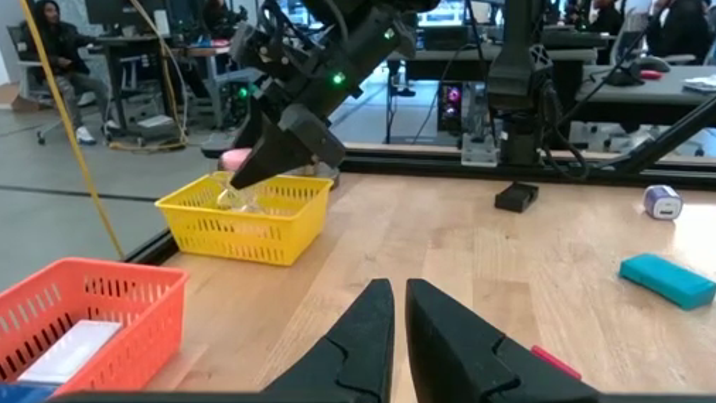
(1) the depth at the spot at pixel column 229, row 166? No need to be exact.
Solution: 432 mm
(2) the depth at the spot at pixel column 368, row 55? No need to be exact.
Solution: 411 mm
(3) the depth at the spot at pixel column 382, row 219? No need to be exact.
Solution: 538 mm
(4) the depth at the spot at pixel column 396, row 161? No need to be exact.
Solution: 693 mm
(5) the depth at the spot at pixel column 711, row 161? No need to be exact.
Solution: 657 mm
